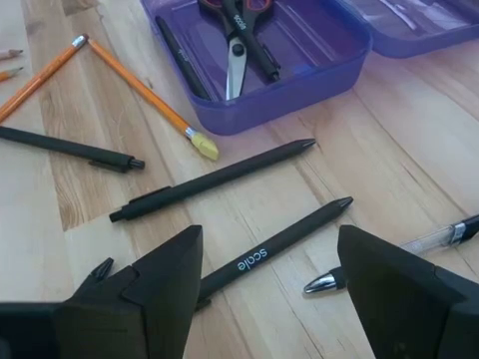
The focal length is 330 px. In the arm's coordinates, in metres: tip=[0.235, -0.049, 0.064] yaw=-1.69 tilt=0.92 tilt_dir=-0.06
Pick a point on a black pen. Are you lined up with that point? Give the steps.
Black pen: at (263, 256)
Spot straight below the gripper: (273, 294)
Gap right in the picture: about -0.004 m
Gap up in the picture: about 0.020 m
Picture right, in the arm's axes = (cos(yaw), sin(yaw)) = (cos(-1.69), sin(-1.69)) = (-0.119, -0.993)
Picture up, in the arm's axes = (-sin(yaw), cos(yaw)) = (0.993, -0.119)
Move = gap right * picture right + gap up * picture up = -0.004 * (-0.119, -0.993) + 0.020 * (0.993, -0.119) = (0.020, 0.002) m
Goal = tip + move = (0.235, -0.049) + (0.020, 0.002) = (0.255, -0.047) m
Distance to move = sqrt(0.020^2 + 0.002^2) = 0.02010 m
Lined up (within 0.02 m)? 0.02010 >= 0.02, so no
